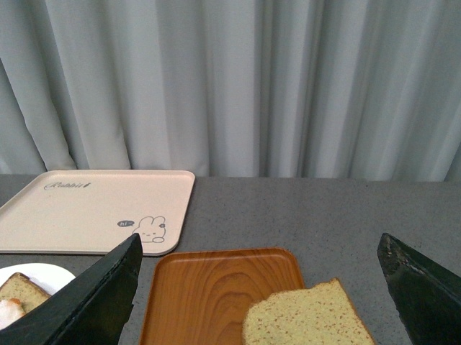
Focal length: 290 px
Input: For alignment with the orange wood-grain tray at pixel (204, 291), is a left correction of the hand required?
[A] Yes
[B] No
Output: A
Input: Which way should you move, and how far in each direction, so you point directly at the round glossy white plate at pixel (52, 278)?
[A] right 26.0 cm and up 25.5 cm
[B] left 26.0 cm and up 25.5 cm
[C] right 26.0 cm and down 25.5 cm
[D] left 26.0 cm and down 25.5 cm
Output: D
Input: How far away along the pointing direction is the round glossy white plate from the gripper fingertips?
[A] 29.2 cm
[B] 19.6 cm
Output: B
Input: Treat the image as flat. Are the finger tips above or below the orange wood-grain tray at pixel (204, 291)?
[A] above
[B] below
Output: A
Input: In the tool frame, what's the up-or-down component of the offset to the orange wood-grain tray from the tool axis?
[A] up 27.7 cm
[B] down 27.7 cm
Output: B
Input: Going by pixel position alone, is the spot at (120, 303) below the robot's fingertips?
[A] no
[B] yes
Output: B
